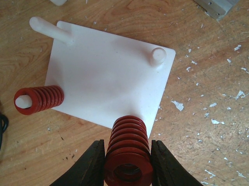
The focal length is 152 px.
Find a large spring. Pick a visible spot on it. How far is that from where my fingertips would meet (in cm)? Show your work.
Where the fingertips would meet: pixel (128, 147), depth ≈ 9.5 cm
Large spring: pixel (128, 155), depth ≈ 8.2 cm
Forward = object depth − fingertip depth = 8.2 − 9.5 = -1.3 cm
Right of the fingertips ≈ 0.0 cm
Down from the fingertips ≈ 0.0 cm
Total distance = √(forward² + right² + down²) = √((-1.3)² + 0.0² + 0.0²) = 1.3 cm
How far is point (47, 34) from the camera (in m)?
0.16
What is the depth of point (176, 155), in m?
0.21
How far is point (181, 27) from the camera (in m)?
0.19
